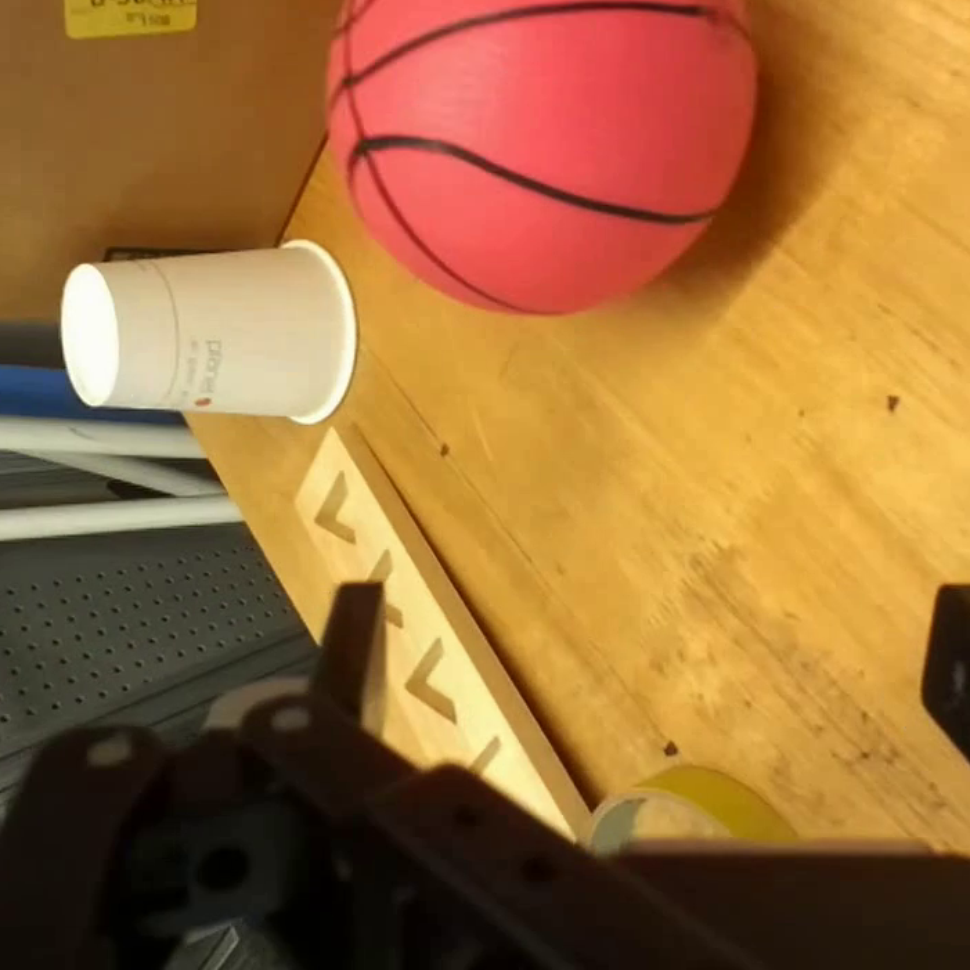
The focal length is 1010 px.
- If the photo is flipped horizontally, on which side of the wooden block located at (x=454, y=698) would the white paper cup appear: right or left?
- right
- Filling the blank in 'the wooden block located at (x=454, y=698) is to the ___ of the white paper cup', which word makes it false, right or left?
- left
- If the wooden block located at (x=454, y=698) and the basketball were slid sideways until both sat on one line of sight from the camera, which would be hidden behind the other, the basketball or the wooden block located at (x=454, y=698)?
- the wooden block
